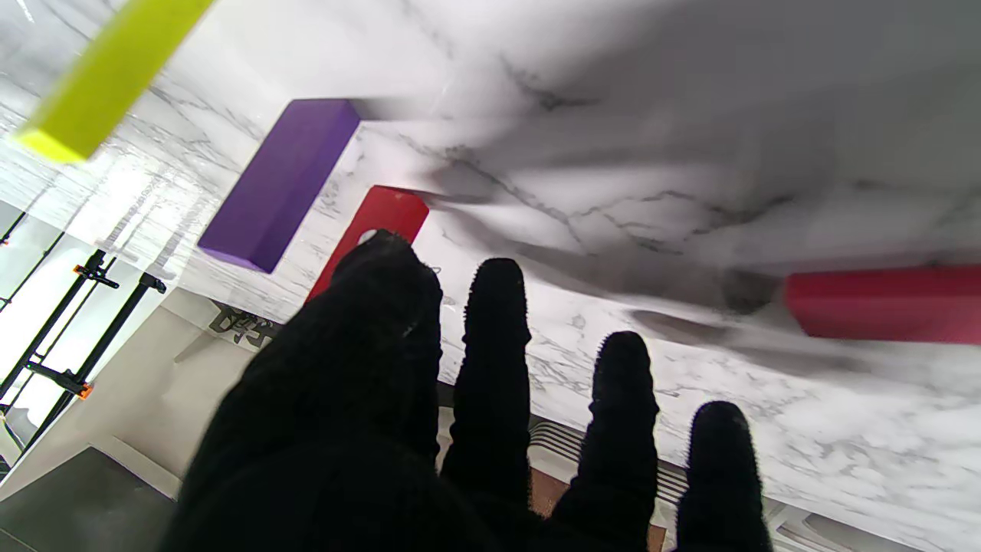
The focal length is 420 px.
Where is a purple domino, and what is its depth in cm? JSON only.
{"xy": [250, 231], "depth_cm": 8.6}
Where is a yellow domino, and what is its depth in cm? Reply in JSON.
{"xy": [80, 113], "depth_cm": 6.0}
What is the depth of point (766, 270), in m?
0.093
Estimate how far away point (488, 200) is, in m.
0.111
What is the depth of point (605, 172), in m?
0.085
